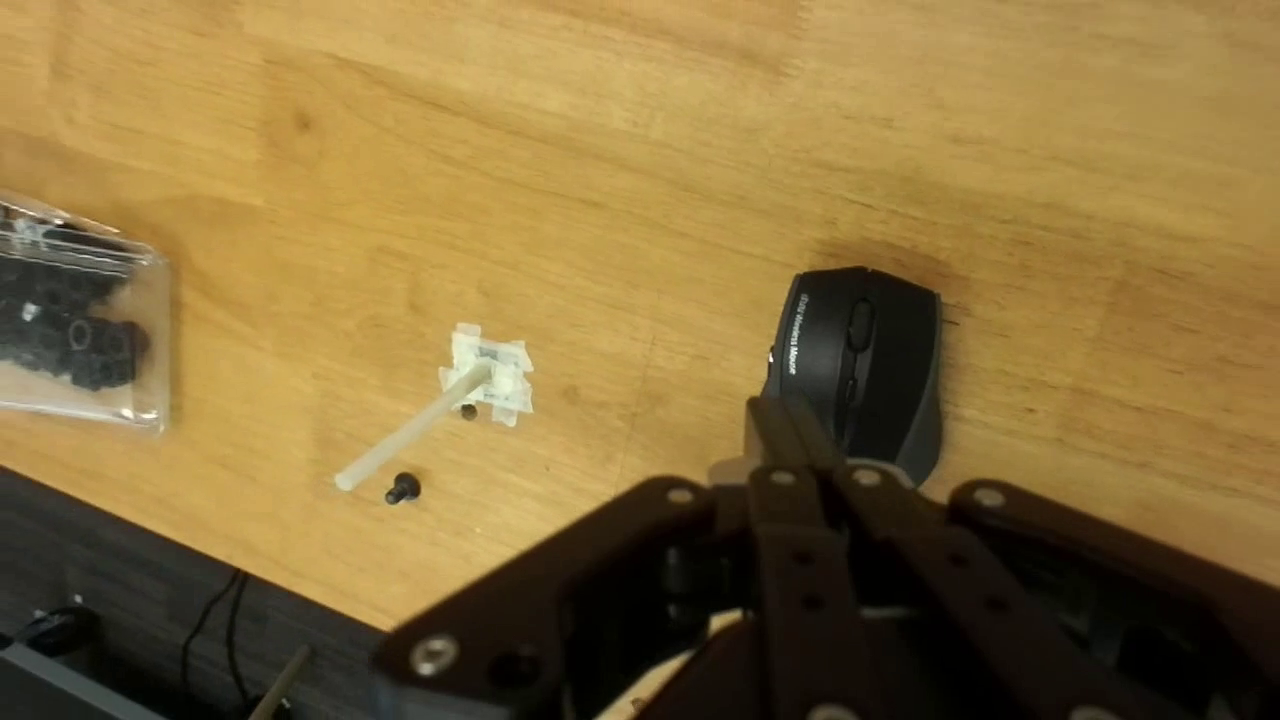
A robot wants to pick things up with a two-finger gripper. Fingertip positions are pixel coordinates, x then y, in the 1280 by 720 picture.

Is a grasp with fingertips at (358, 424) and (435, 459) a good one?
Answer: Yes

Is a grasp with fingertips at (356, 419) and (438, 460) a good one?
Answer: Yes

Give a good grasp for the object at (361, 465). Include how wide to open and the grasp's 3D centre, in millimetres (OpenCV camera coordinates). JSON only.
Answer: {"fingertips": [[365, 425], [428, 448]], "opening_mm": 28, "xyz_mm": [-97, 29, 290]}

